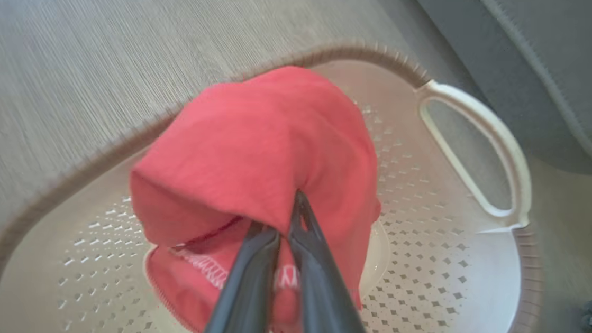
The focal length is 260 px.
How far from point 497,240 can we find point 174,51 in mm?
360

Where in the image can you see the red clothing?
[257,144]

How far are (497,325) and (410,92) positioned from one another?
0.166 m

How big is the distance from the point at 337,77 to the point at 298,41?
190 millimetres

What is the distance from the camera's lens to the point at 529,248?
0.167m

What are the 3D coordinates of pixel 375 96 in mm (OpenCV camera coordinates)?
(59, -52, 195)

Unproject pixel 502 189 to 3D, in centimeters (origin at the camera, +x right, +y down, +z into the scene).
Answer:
(29.9, 3.3, 37.3)

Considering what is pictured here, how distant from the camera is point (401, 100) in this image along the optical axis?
0.611ft

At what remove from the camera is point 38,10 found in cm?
27.4

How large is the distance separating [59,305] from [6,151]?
0.207 metres

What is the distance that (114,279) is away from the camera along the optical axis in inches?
7.84

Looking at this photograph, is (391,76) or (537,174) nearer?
(391,76)

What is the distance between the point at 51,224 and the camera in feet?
0.410

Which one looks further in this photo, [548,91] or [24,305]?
[548,91]

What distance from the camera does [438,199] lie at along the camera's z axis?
0.212 meters

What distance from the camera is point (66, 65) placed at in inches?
10.67

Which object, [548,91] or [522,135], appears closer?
[548,91]

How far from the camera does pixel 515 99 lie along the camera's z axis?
289 mm
